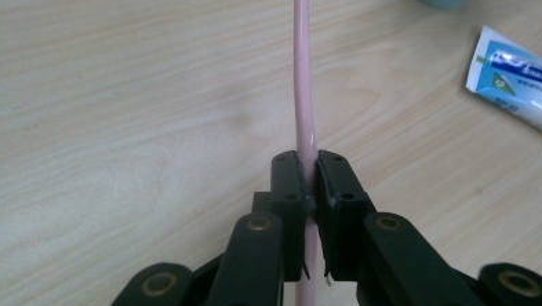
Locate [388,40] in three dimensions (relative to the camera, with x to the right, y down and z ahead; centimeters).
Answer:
(7.9, -7.5, 19.8)

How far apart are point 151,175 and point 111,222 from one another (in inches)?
1.08

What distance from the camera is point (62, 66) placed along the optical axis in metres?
0.146

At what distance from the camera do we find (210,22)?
0.169 metres

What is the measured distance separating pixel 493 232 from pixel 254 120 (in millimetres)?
172

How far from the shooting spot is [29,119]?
0.454 ft

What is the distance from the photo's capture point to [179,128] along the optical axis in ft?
0.507

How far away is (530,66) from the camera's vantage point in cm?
20.5

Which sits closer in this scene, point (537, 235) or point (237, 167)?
point (237, 167)

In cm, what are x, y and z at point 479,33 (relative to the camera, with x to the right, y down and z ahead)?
(15.8, -9.0, 22.1)

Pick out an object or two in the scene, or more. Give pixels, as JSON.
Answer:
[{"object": "pink toothbrush", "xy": [305, 109]}]

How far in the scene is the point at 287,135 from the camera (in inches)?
6.62

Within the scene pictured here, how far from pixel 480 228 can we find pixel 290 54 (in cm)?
16.5

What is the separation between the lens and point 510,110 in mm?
205

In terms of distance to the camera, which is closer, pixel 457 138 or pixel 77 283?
pixel 77 283

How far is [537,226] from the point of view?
0.655ft

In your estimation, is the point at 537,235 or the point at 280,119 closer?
the point at 280,119

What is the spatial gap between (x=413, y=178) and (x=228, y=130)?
0.117 meters
